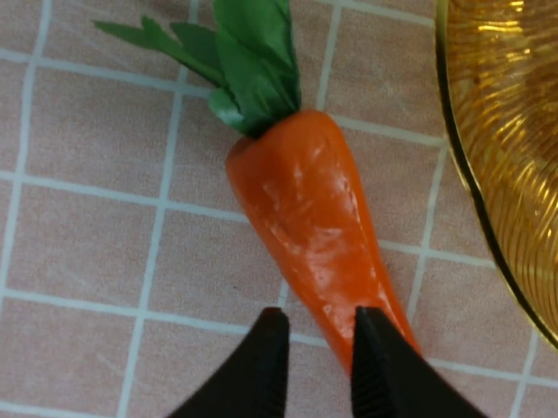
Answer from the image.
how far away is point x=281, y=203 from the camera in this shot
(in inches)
5.8 inches.
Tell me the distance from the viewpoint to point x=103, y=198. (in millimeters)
186 millimeters.
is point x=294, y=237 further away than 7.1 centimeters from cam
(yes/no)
Yes.
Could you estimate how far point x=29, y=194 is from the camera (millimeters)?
185 millimeters.
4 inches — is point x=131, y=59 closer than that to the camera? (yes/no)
No.
